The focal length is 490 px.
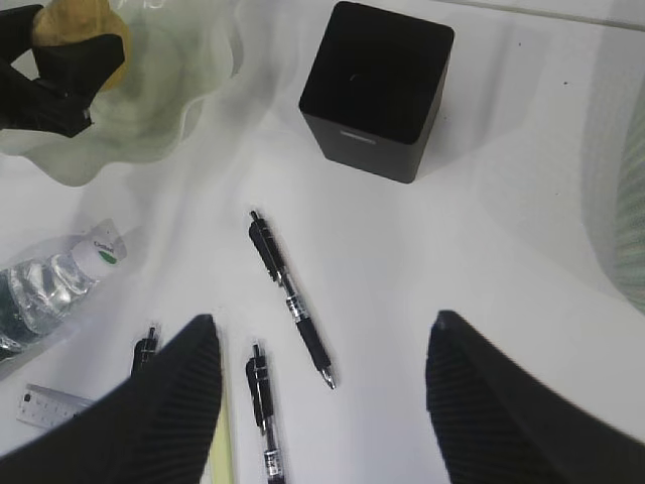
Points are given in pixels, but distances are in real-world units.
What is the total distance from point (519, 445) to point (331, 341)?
0.31 metres

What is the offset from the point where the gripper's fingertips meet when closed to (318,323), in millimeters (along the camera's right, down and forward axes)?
(-3, 51, 255)

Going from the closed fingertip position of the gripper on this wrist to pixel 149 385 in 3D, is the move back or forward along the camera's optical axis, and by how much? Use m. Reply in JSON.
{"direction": "back", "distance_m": 0.036}

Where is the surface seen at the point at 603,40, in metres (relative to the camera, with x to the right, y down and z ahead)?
(0.208, -0.136, 0.373)

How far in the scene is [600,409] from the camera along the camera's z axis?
33.5cm

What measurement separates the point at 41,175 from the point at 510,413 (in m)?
0.46

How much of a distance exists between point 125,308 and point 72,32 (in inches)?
8.34

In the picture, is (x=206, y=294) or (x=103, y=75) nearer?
(x=103, y=75)

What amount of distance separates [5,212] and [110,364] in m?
0.17

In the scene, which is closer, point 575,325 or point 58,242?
point 575,325

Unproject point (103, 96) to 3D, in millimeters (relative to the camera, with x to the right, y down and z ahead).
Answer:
(-194, -111, 438)

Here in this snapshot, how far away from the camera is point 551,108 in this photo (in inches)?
14.64

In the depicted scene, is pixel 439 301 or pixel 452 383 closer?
pixel 452 383

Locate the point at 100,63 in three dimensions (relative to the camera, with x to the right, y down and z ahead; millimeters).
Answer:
(-138, -98, 306)

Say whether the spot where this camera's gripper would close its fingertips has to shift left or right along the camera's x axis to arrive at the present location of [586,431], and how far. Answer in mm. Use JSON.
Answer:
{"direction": "right", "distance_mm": 38}

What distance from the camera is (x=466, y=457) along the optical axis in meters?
0.09

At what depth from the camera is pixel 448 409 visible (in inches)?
4.04

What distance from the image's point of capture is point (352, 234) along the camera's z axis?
38.3 cm

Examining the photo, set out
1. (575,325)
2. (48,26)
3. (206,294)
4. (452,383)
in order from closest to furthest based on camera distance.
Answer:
(452,383) → (48,26) → (575,325) → (206,294)

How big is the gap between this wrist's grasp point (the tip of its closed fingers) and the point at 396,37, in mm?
226

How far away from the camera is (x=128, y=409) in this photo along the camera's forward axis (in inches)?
3.06

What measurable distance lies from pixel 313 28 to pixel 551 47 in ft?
0.62

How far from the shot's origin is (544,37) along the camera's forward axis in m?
0.38

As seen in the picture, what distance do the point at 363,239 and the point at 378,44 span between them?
5.73 inches

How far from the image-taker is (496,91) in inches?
15.02

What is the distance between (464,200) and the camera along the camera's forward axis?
37.3 cm

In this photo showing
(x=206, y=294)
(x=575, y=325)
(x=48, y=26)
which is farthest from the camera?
(x=206, y=294)
